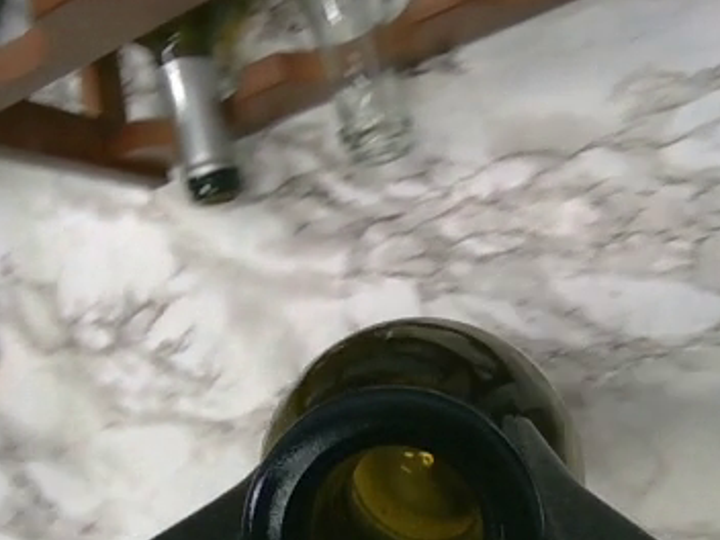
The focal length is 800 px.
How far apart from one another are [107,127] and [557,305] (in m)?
0.255

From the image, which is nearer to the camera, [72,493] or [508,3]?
[508,3]

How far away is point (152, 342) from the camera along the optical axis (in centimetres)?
47.9

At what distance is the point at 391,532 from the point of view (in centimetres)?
12.2

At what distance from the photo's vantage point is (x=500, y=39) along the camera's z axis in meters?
0.370

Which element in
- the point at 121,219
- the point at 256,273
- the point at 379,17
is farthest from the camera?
the point at 121,219

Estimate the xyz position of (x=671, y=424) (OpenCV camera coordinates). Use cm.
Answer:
(12.9, 6.4, 31.6)

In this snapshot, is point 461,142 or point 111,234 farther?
point 111,234

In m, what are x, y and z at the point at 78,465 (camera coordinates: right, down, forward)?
(-0.172, 0.121, 0.508)

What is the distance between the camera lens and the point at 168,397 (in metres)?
0.470

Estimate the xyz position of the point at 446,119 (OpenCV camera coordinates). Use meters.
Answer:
(0.042, -0.071, 0.382)

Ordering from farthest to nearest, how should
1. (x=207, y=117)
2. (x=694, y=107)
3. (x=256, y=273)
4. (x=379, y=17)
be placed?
1. (x=256, y=273)
2. (x=207, y=117)
3. (x=379, y=17)
4. (x=694, y=107)

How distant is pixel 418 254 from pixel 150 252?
6.98 inches

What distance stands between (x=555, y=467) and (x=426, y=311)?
27.2 cm

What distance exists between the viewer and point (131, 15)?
308 millimetres

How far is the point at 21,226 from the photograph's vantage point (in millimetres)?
547

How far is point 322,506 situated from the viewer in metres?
0.108

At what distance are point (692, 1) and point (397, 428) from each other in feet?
0.949

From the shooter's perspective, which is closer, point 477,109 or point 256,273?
point 477,109

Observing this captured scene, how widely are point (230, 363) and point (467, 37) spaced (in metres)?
0.211

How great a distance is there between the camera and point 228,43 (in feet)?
1.473

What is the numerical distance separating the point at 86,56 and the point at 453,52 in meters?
0.159

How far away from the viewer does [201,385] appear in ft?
1.498
